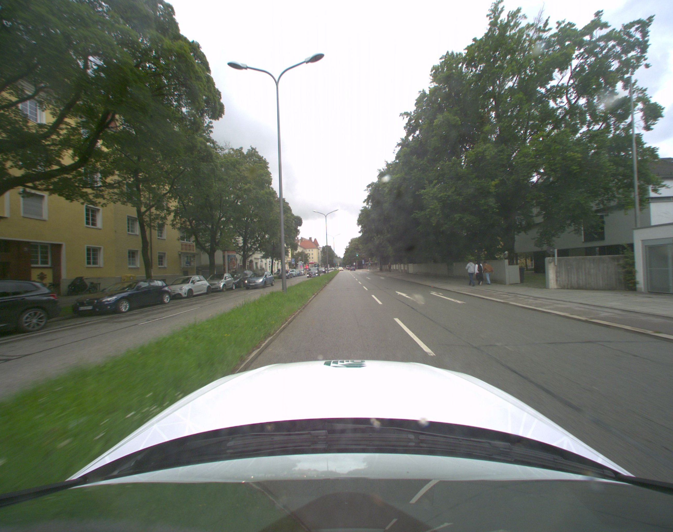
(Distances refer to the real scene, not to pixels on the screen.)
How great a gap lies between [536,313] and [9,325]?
1559 cm

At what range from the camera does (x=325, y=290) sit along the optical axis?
16651 mm

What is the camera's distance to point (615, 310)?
7.35 meters

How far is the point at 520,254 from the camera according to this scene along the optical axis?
117 ft

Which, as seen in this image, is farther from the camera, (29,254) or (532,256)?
(532,256)

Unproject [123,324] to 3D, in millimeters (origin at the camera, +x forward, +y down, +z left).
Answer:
(8428, 1969, 7284)

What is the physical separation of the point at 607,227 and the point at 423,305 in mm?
21543

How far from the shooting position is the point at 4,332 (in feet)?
26.0

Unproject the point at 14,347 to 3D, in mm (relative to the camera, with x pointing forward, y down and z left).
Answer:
(6029, 1954, 7827)

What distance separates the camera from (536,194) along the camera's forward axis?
14.1 m

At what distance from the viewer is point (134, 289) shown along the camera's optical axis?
1173 centimetres

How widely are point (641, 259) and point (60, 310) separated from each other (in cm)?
2383

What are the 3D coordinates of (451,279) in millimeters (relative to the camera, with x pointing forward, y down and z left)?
(21908, 1285, -9605)

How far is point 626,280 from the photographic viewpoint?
12.5 m

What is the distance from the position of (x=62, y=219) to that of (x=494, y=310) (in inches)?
1048

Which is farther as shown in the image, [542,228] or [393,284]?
[393,284]

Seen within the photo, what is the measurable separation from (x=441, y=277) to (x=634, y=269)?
13333 millimetres

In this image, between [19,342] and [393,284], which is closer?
[19,342]

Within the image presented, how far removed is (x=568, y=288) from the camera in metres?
12.6

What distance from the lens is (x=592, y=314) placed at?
717 cm

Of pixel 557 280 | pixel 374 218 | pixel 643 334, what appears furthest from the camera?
pixel 374 218

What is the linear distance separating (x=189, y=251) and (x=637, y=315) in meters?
37.3

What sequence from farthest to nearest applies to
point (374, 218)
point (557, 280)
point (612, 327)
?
1. point (374, 218)
2. point (557, 280)
3. point (612, 327)
